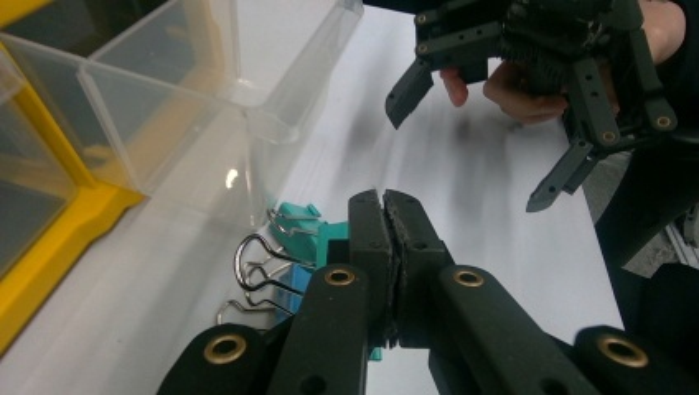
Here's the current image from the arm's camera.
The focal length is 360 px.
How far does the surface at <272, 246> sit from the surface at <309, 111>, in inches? About 3.7 inches.
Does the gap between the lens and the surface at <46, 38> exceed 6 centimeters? yes
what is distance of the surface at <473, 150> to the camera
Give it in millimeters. 277 millimeters or so.
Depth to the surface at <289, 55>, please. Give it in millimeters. Close to 230 millimeters.
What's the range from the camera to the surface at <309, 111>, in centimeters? About 13.7 centimeters from the camera.
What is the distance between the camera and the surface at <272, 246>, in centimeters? Around 20.4 centimeters.
